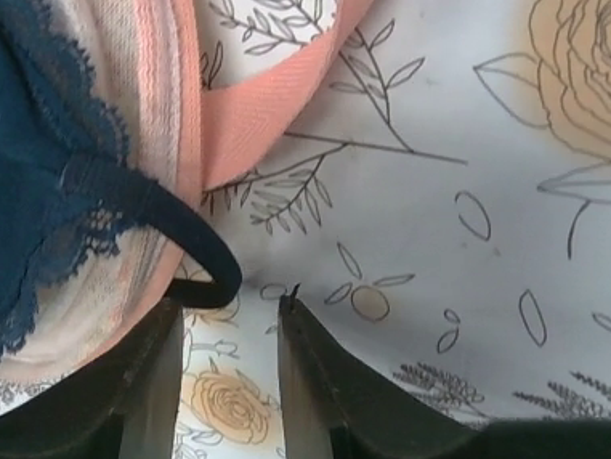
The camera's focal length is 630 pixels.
Compute the depth of the spot at pixel (404, 398) in camera coordinates. (Unit: cm)
Answer: 8.9 cm.
Compute the depth of the spot at pixel (574, 430) in camera coordinates. (Unit: cm)
Answer: 3.6 cm.
Compute the depth of the spot at pixel (582, 381) in camera coordinates. (Unit: cm)
Answer: 13.4 cm.
Compute the depth of the spot at pixel (137, 172) in camera coordinates. (Unit: cm)
Answer: 11.5 cm.
Compute the depth of the spot at pixel (440, 89) in camera coordinates. (Unit: cm)
Answer: 12.0 cm.
Compute the depth of the spot at pixel (260, 414) in camera coordinates. (Unit: cm)
Answer: 18.3 cm.
